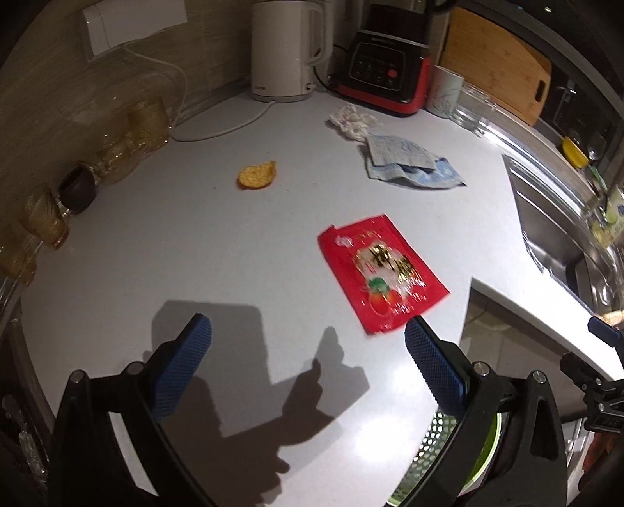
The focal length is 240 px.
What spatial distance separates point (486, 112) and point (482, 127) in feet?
0.164

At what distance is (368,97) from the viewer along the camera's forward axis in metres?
0.440

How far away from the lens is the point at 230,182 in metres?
0.291

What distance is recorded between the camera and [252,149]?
1.104 feet

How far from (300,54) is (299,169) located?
1.000ft

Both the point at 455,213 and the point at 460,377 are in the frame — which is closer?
the point at 460,377

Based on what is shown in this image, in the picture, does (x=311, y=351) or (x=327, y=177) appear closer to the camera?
(x=311, y=351)

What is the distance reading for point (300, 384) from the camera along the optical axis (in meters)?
0.166

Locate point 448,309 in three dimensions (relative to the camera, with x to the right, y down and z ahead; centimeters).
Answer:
(13.9, 5.5, 20.4)

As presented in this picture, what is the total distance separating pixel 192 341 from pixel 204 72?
1.859 ft

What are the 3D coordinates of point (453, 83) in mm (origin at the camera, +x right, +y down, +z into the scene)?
(364, -425, 400)

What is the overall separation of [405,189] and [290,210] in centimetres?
16.0

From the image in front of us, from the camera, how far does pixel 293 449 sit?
13.6 cm

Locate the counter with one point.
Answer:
[234, 242]

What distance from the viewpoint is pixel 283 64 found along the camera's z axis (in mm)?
382

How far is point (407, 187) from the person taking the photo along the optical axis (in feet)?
0.987

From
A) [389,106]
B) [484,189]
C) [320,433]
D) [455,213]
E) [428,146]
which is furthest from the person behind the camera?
[389,106]

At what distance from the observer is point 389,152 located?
1.017 ft
